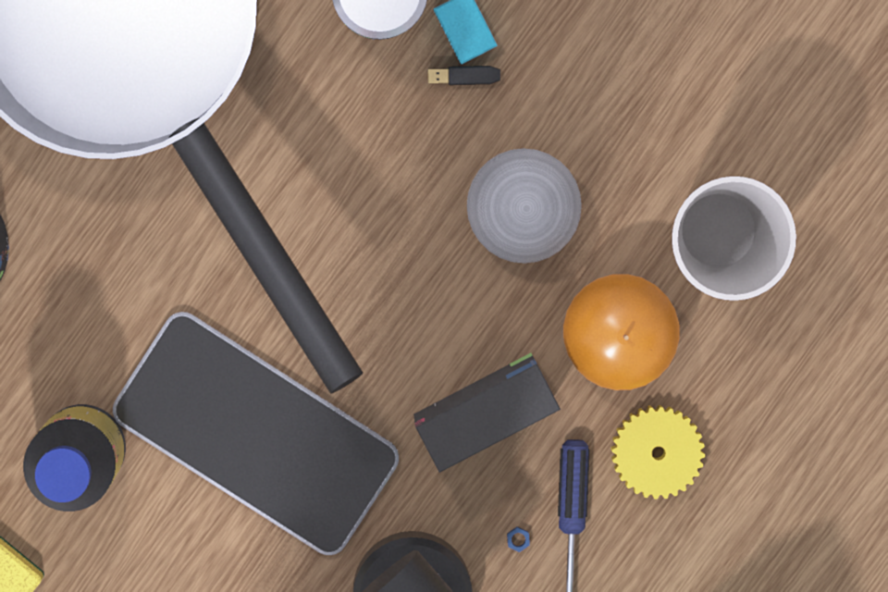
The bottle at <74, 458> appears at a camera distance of 6.3 ft.
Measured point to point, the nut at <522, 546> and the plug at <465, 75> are 0.9 ft apart.
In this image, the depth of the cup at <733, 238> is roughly 6.8 ft.
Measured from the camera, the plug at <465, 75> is 6.7 ft away.
